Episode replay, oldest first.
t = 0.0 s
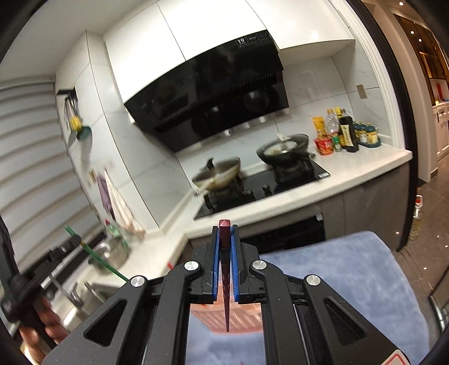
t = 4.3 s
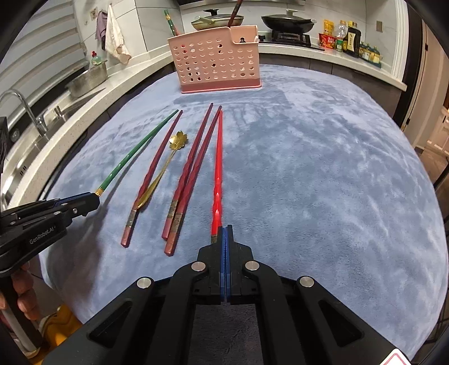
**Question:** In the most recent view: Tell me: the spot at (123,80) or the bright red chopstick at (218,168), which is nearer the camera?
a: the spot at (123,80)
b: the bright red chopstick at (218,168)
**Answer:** b

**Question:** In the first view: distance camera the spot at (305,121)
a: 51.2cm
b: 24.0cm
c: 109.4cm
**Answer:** c

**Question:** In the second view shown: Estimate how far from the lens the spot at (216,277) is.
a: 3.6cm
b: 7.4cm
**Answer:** b

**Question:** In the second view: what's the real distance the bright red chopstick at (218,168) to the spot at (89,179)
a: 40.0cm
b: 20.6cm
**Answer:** b

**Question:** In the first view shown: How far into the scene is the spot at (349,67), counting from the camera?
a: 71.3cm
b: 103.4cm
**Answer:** a

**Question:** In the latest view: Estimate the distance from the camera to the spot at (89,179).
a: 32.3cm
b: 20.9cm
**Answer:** b

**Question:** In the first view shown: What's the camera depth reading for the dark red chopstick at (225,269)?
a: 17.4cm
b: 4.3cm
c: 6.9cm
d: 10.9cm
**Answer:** d

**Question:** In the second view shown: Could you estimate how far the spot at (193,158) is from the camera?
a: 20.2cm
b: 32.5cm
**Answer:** a

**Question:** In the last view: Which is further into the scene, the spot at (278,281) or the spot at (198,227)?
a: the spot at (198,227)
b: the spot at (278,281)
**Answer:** a

